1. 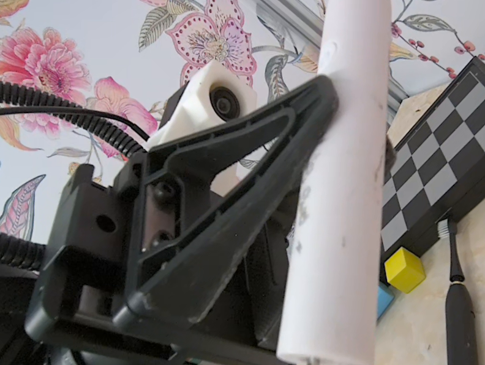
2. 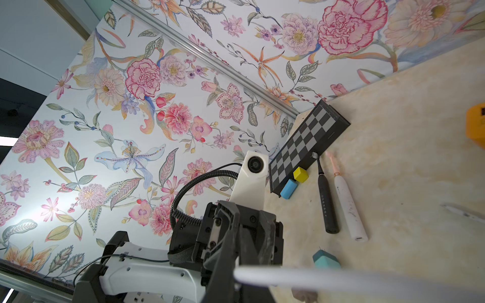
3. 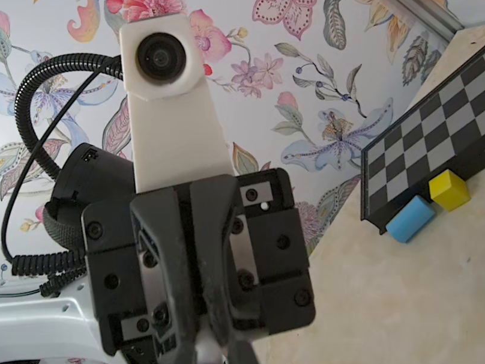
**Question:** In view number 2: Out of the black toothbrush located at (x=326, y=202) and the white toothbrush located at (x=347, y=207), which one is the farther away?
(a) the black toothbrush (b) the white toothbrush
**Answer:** a

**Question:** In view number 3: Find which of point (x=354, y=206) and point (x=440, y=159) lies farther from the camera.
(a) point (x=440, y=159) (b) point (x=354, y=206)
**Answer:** b

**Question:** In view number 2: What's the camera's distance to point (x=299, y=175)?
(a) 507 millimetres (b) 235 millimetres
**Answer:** a

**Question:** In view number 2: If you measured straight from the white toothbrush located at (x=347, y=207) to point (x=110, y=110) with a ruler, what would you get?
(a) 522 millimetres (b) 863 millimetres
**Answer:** b

